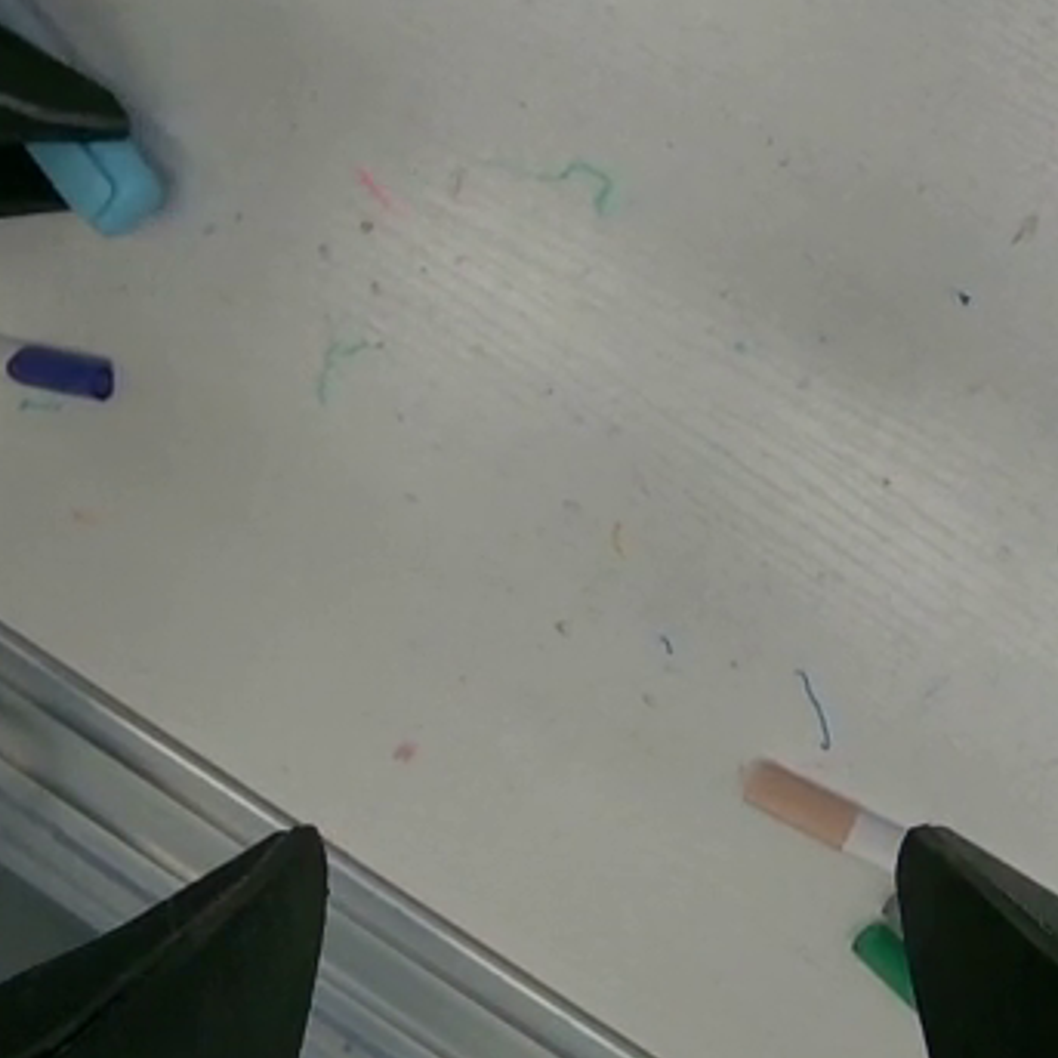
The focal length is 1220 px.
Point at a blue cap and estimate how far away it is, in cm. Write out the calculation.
Pixel: (63, 371)
Endpoints: (7, 361), (114, 380)
Apparent size = √((114 − 7)² + (380 − 361)²) = 109 px
Physical size ≈ 3.5 cm
Distance from the camera = focal length × physical size / apparent size = 1220 × 3.5 / 109 = 39.2 cm
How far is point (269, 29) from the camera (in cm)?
32.1
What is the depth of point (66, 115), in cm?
30.6
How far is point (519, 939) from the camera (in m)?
0.39
